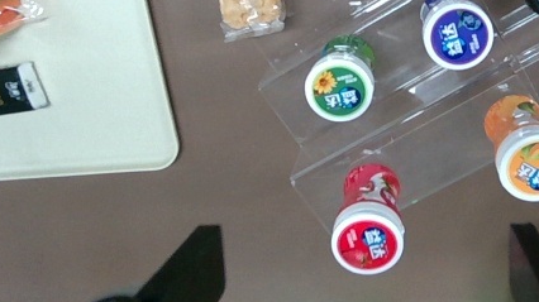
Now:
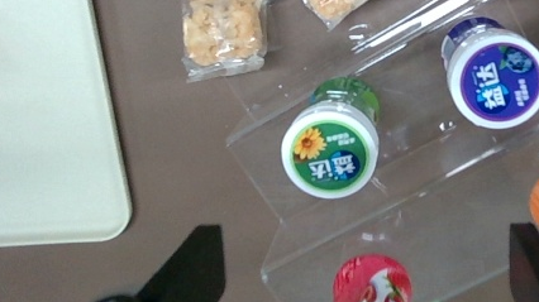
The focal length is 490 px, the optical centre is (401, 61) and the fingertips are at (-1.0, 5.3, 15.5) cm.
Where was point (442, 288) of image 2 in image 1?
[421, 188]
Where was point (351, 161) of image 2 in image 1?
[354, 94]
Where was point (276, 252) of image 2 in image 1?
[300, 165]
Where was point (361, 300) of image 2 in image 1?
[363, 190]
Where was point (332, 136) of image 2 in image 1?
[340, 76]
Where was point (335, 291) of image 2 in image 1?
[345, 188]
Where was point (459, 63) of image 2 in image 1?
[430, 23]
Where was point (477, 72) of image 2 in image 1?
[442, 30]
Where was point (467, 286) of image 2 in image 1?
[439, 186]
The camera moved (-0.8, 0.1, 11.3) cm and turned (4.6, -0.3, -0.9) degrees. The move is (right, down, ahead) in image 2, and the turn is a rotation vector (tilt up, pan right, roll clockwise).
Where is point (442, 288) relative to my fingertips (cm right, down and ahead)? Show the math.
Same point in image 1: (421, 188)
Lens distortion: small
Corrected for the turn = (421, 188) rotated by (-4.6, 0.3, 0.9) degrees = (422, 231)
Shift in y = 231 − 288 = -57 px
Pixels from centre = 231 − 61 = 170 px
Depth = (focal length × move down − pixels from centre × move ahead) / shift = (490 × 0.1 − 170 × 11.3) / (-57) = (49 − 1921) / (-57) = -1872 / (-57) = 32.8 cm
Right of the camera ≈ 2.7 cm
Down from the camera ≈ 15.4 cm
From the fingertips = (right, down, depth) − fingertips = (2.7, 15.4, 32.8) − (-1.0, 5.3, 15.5) = (3.7, 10.1, 17.3) cm
Is that point where the fingertips would close? no
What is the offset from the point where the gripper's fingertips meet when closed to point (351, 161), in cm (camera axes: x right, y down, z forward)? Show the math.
Same point in image 1: (354, 94)
Lens distortion: small
Corrected for the turn = (354, 94) rotated by (-4.6, 0.3, 0.9) degrees = (355, 133)
Shift in y = 133 − 161 = -28 px
Pixels from centre = 133 − 61 = 72 px
Depth = (focal length × move down − pixels from centre × move ahead) / shift = (490 × 0.1 − 72 × 11.3) / (-28) = (49 − 813.6) / (-28) = -764.6 / (-28) = 27.3 cm
Right of the camera = (x − centre x) × depth / focal length = (351 − 401) × 27.3 / 490 = -2.8 cm
Down from the camera = (y − centre y) × depth / focal length = (161 − 61) × 27.3 / 490 = 5.6 cm
From the fingertips = (right, down, depth) − fingertips = (-2.8, 5.6, 27.3) − (-1.0, 5.3, 15.5) = (-1.8, 0.3, 11.8) cm
Is that point where the fingertips would close? no
